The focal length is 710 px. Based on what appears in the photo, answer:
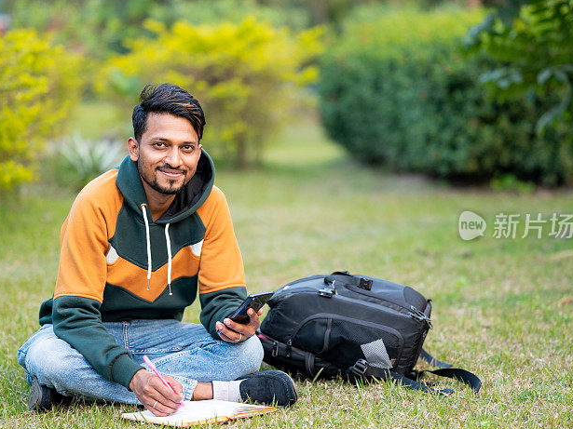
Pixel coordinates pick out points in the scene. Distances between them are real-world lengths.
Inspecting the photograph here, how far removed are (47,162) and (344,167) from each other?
533 centimetres

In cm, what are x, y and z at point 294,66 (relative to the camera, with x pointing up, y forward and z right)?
(245, 1176, 14)

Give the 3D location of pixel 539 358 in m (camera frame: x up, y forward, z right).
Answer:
(-0.72, 3.51, 1.26)

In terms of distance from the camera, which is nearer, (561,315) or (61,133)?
(561,315)

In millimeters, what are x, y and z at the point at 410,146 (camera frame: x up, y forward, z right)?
(925, 9634, 1686)

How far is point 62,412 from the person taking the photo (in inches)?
112

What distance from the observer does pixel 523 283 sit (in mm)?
5030

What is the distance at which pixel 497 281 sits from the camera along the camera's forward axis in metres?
5.12

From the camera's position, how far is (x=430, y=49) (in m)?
9.05

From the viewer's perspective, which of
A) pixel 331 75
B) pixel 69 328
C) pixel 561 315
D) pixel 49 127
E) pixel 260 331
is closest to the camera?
pixel 69 328

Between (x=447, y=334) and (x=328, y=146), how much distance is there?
1352 cm

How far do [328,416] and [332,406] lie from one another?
15 centimetres

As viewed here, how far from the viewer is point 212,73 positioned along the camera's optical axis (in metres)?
11.1

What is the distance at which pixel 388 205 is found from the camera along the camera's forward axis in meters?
8.70

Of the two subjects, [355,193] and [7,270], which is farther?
[355,193]

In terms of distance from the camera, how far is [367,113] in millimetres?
11108

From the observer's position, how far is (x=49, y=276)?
520 cm

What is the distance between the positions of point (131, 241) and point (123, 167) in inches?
12.1

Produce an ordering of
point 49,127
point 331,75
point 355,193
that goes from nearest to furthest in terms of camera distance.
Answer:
point 49,127
point 355,193
point 331,75

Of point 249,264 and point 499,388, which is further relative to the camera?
point 249,264

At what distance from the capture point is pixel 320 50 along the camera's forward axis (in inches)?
495

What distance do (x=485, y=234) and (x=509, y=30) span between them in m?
2.12

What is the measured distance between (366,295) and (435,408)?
65 centimetres
